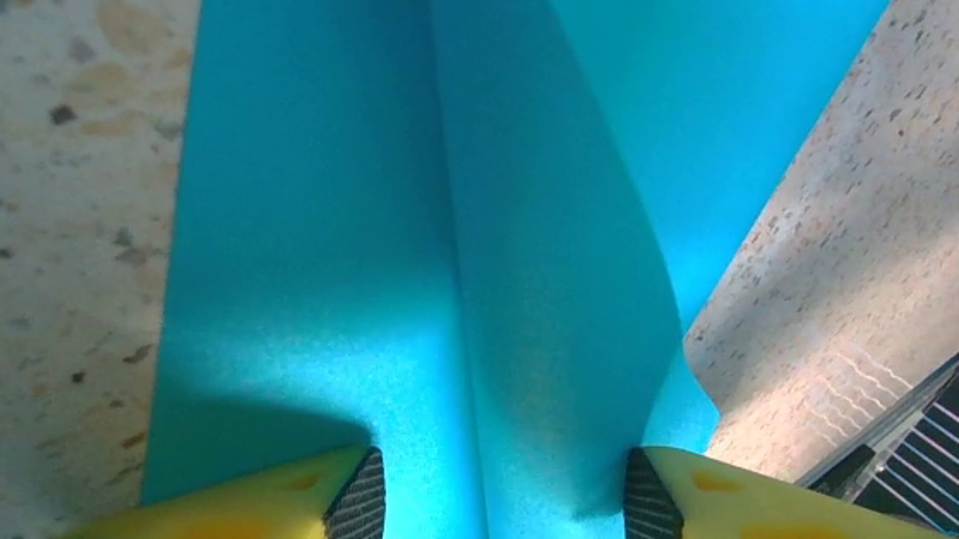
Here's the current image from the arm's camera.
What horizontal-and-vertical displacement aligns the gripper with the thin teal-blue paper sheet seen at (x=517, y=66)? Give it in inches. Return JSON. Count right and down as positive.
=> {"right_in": 0.1, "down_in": -2.2}
